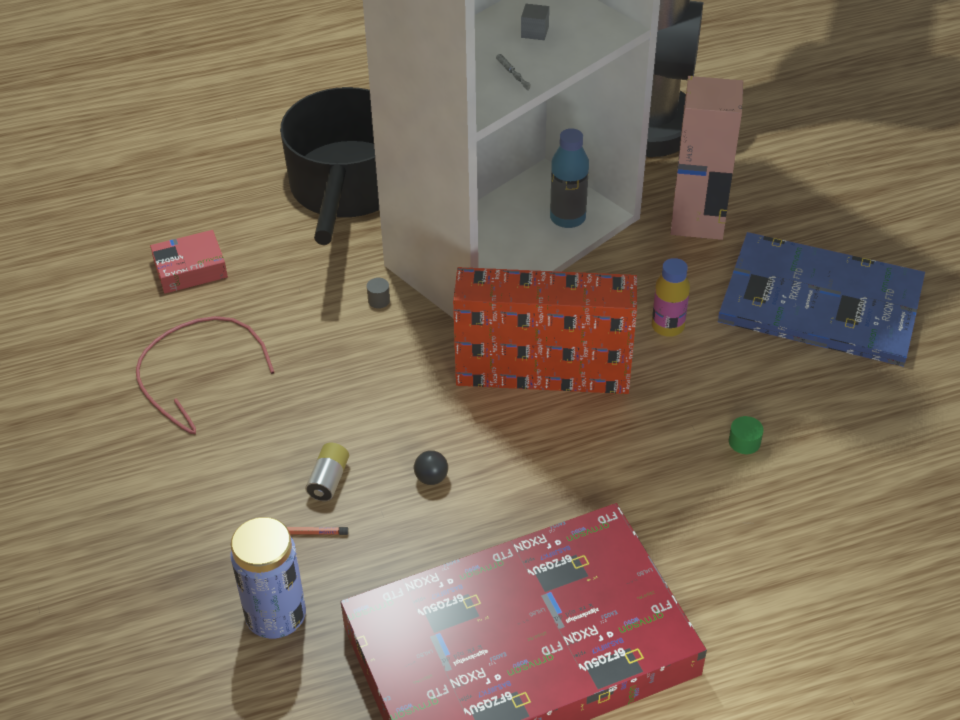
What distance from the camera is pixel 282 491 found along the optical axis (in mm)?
1658

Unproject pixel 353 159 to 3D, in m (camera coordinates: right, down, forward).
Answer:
(-0.180, -0.285, 2.058)

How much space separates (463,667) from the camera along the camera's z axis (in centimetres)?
144.1

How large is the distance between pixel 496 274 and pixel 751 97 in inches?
26.42

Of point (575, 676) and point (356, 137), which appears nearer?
point (575, 676)

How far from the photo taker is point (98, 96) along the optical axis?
7.125 feet

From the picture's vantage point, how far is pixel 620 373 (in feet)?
5.666

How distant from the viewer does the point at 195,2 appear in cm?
234.0

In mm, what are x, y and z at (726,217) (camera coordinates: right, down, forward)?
(336, -194, 1971)

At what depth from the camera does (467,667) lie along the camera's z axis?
1.441 meters

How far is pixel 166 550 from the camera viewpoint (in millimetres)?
1604

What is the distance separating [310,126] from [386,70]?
41.0 centimetres

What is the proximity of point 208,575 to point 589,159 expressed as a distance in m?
0.778

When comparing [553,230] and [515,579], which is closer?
[515,579]

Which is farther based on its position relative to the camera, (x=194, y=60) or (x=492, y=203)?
(x=194, y=60)

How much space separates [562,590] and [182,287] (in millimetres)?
694

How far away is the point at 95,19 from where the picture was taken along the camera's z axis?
2.310 m
